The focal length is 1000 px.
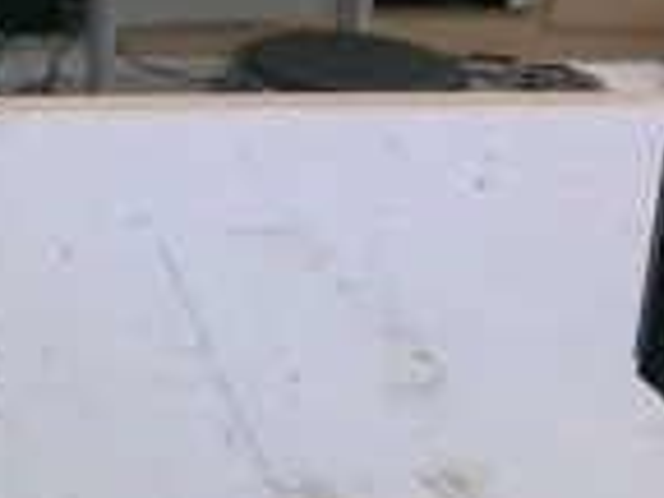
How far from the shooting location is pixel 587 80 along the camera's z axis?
2.810m

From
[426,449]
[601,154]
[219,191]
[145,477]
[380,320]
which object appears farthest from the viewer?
[601,154]

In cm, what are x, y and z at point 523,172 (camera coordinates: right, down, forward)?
(7.8, -3.3, 43.0)

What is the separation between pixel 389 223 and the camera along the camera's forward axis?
0.370 metres

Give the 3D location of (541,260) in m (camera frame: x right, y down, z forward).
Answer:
(0.071, 0.003, 0.357)

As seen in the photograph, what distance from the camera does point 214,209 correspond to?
363mm

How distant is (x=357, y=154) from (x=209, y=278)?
130 millimetres

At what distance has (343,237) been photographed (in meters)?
0.355

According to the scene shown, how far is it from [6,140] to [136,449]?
20.2cm

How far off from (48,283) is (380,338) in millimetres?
102

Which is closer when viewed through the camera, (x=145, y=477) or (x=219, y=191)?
(x=145, y=477)

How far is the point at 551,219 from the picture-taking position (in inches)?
15.40

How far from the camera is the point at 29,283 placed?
0.300 m

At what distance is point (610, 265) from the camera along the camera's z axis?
14.25 inches

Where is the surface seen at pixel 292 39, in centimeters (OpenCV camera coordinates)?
(-5.8, -30.2, 142.1)

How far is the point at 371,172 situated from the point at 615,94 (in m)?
0.221

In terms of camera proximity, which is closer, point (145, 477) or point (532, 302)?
point (145, 477)

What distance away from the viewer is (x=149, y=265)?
12.56 inches

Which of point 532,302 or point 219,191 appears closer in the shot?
point 532,302

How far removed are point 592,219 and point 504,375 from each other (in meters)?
0.128

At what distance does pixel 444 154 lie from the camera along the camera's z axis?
43.7cm

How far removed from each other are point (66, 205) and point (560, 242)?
177 millimetres

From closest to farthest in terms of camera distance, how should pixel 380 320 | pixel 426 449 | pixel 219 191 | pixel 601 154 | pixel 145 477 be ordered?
pixel 145 477 → pixel 426 449 → pixel 380 320 → pixel 219 191 → pixel 601 154
